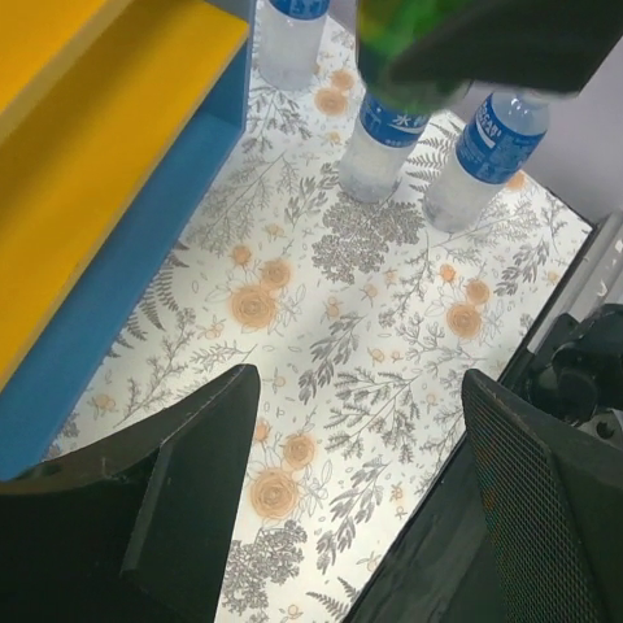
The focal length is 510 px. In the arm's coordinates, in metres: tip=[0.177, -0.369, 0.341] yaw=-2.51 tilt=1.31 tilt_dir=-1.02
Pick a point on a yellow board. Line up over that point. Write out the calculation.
Yellow board: at (38, 210)
Going straight down, the gripper lands at: (252, 485)
Gap right in the image ~ -0.164 m
Gap up in the image ~ 0.147 m
Image right, in the arm's axes = (cos(yaw), sin(yaw)) = (cos(-2.51), sin(-2.51)) = (-0.807, -0.590)
Image up, in the arm's axes = (-sin(yaw), cos(yaw)) = (0.590, -0.807)
Move = gap right * image right + gap up * image up = -0.164 * (-0.807, -0.590) + 0.147 * (0.590, -0.807) = (0.219, -0.022) m
Target = tip + move = (0.177, -0.369) + (0.219, -0.022) = (0.396, -0.391) m
Distance to move = sqrt(0.219**2 + (-0.022)**2) = 0.220 m
Already lined up (within 0.02 m)? 0.220 >= 0.02, so no
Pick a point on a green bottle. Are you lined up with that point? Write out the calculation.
Green bottle: at (390, 25)
Going straight down, the gripper lands at: (252, 485)
Gap right in the image ~ 0.009 m
Gap up in the image ~ 0.145 m
Image right, in the arm's axes = (cos(yaw), sin(yaw)) = (cos(-2.51), sin(-2.51)) = (-0.807, -0.590)
Image up, in the arm's axes = (-sin(yaw), cos(yaw)) = (0.590, -0.807)
Move = gap right * image right + gap up * image up = 0.009 * (-0.807, -0.590) + 0.145 * (0.590, -0.807) = (0.078, -0.122) m
Target = tip + move = (0.177, -0.369) + (0.078, -0.122) = (0.255, -0.491) m
Distance to move = sqrt(0.078**2 + (-0.122)**2) = 0.145 m
Lined up (within 0.02 m)? 0.145 >= 0.02, so no
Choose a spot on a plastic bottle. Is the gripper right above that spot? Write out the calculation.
Plastic bottle: at (384, 139)
Going straight down, the gripper lands at: (252, 485)
Gap right in the image ~ 0.081 m
Gap up in the image ~ 0.297 m
Image right, in the arm's axes = (cos(yaw), sin(yaw)) = (cos(-2.51), sin(-2.51)) = (-0.807, -0.590)
Image up, in the arm's axes = (-sin(yaw), cos(yaw)) = (0.590, -0.807)
Move = gap right * image right + gap up * image up = 0.081 * (-0.807, -0.590) + 0.297 * (0.590, -0.807) = (0.110, -0.287) m
Target = tip + move = (0.177, -0.369) + (0.110, -0.287) = (0.287, -0.656) m
Distance to move = sqrt(0.110**2 + (-0.287)**2) = 0.307 m
Lined up (within 0.02 m)? 0.307 >= 0.02, so no
